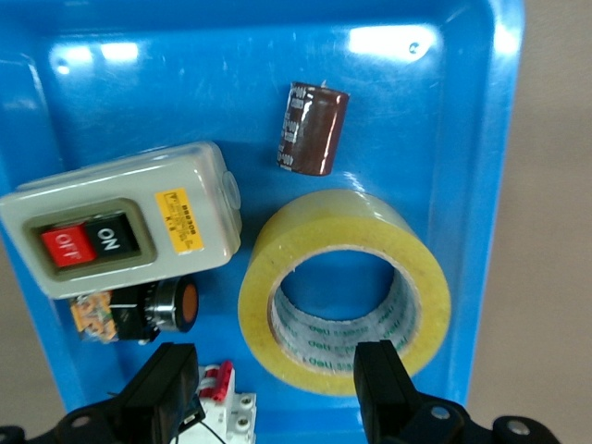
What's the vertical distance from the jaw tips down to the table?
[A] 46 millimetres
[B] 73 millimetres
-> [B]
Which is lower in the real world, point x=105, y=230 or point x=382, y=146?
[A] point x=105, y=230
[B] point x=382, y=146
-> [B]
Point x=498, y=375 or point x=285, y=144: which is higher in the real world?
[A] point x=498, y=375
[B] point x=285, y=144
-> [B]
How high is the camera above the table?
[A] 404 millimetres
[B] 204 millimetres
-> [B]
